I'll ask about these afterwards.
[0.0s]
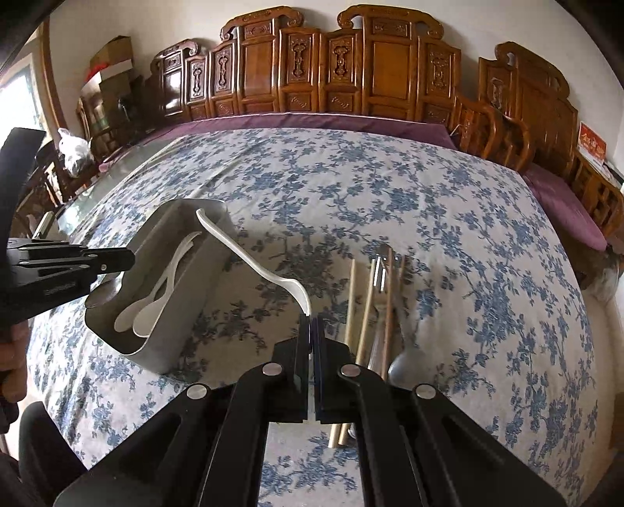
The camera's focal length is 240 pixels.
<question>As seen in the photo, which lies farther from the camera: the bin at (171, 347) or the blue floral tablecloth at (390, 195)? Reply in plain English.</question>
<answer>Of the two, the bin at (171, 347) and the blue floral tablecloth at (390, 195), the farther is the blue floral tablecloth.</answer>
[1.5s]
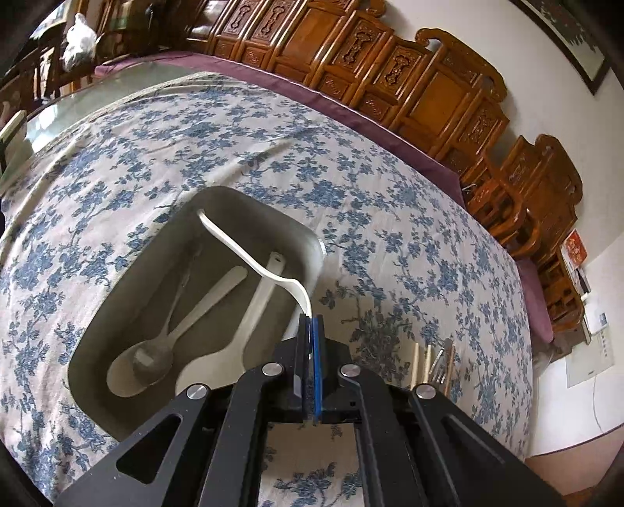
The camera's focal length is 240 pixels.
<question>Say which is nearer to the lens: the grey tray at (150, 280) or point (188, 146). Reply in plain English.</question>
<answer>Of the two, the grey tray at (150, 280) and point (188, 146), the one nearest the camera is the grey tray at (150, 280).</answer>
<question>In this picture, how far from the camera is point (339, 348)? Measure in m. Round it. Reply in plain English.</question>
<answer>The distance between the camera and point (339, 348) comes out to 0.10 meters.</answer>
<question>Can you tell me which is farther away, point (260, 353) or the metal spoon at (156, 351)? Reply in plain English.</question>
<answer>Of point (260, 353) and the metal spoon at (156, 351), the more remote from the camera is point (260, 353).</answer>
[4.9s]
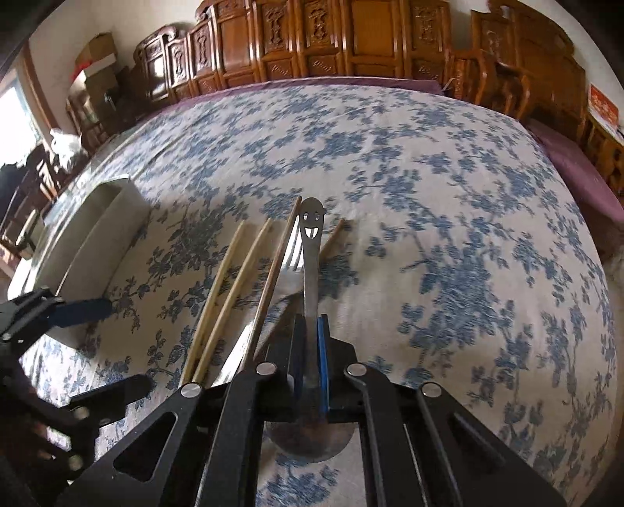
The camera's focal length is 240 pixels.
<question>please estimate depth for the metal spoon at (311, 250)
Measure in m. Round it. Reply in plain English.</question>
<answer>The camera sees the metal spoon at (311, 250) at a depth of 0.16 meters.</answer>
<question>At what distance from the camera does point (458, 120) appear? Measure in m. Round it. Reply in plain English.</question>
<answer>Along the camera's viewing axis, point (458, 120) is 0.28 meters out.</answer>
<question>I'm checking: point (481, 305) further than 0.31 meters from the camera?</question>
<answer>no</answer>
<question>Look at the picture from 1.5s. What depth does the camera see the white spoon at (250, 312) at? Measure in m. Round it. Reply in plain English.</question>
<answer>The estimated depth of the white spoon at (250, 312) from the camera is 0.19 meters.</answer>
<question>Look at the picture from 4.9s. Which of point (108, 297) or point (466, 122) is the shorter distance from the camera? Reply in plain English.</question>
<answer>Checking point (108, 297) against point (466, 122), the one with less depth is point (108, 297).</answer>
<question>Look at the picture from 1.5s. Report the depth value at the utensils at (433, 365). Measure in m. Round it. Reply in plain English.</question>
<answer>The distance from the camera to the utensils at (433, 365) is 0.24 meters.</answer>
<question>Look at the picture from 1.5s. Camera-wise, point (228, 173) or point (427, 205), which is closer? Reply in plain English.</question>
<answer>Comparing point (228, 173) with point (427, 205), the nearer to the camera is point (228, 173).</answer>
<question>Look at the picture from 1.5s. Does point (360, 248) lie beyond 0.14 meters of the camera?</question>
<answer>yes</answer>
